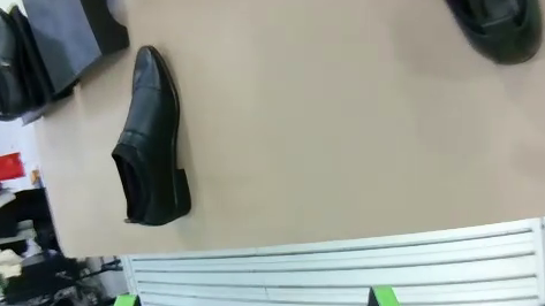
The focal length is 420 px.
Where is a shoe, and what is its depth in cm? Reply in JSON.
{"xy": [145, 152], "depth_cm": 57.5}
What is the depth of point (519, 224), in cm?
44.2
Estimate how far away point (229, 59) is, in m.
0.535
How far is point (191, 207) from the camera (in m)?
0.640
